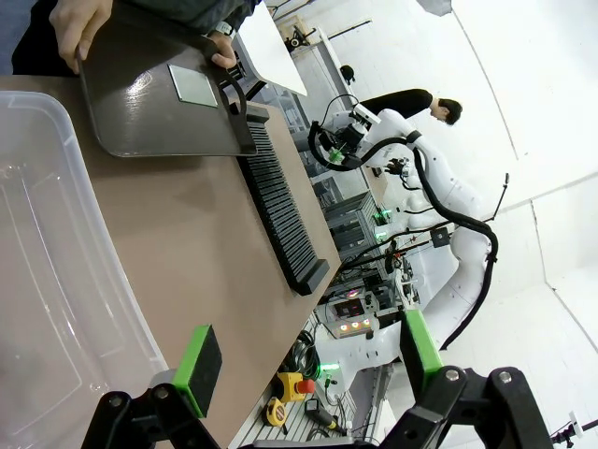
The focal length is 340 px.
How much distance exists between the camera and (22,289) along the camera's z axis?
0.26 m

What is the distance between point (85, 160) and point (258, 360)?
44.4cm

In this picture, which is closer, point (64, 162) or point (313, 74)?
point (64, 162)

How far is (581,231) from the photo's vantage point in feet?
9.83

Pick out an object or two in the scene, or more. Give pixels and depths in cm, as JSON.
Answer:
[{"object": "grey control box", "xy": [350, 314], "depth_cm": 306.2}]

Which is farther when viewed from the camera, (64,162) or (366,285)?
(366,285)

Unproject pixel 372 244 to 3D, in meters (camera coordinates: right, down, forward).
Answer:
(0.620, 0.127, 2.813)

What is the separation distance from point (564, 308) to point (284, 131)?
131.86 inches

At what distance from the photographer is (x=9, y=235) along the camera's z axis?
26.0 cm

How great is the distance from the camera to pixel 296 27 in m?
2.81

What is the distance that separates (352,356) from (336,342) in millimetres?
73

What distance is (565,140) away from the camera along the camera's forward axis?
2.83 meters

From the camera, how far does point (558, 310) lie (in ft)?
8.71

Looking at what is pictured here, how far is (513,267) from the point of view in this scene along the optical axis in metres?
3.37

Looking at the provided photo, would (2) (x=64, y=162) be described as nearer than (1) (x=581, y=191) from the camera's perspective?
Yes

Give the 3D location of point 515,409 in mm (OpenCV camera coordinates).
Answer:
(69, 57, 81)

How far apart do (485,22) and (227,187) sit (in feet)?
12.11

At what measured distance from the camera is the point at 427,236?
2.92m
